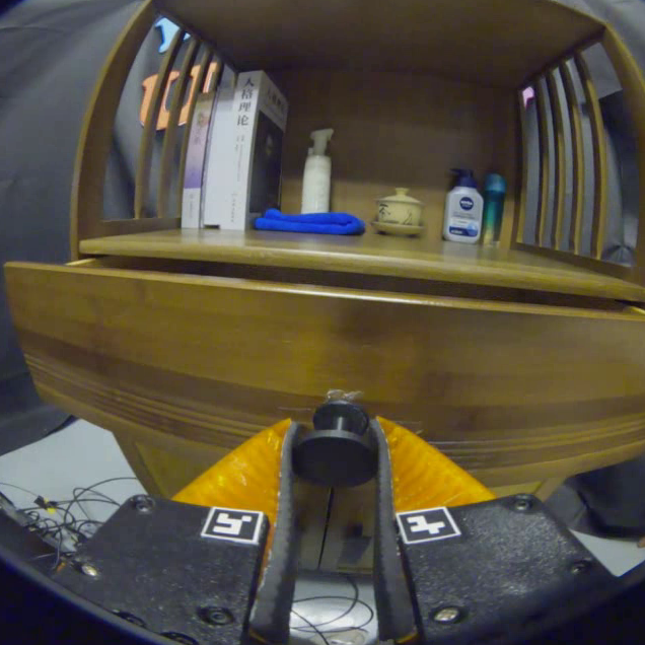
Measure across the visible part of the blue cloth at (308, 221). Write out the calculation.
Actual size ≈ 14.1 cm
Opposite edges: (256, 219), (364, 225)
Apparent size = √((364 - 256)² + (225 - 219)²) = 108 px
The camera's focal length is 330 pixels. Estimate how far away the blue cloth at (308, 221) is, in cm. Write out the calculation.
Depth = focal length × actual size / apparent size = 330 × 14.1 / 108 = 43.1 cm
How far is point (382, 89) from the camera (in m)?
0.46
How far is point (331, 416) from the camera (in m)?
0.13
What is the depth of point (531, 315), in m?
0.13
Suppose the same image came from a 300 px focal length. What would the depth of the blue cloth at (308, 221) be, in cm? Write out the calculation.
Depth = focal length × actual size / apparent size = 300 × 14.1 / 108 = 39.2 cm
